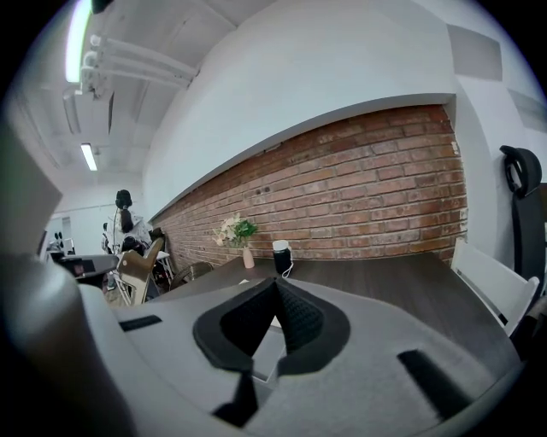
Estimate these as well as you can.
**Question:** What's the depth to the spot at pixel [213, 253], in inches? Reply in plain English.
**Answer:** From the lens, the spot at pixel [213, 253] is about 47.6 in away.

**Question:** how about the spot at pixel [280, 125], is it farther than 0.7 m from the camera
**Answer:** Nope.

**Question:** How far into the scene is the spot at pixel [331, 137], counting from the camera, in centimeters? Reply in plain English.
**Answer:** In camera coordinates, the spot at pixel [331, 137] has a depth of 54.5 cm.

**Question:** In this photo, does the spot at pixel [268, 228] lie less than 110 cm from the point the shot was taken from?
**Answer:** Yep.

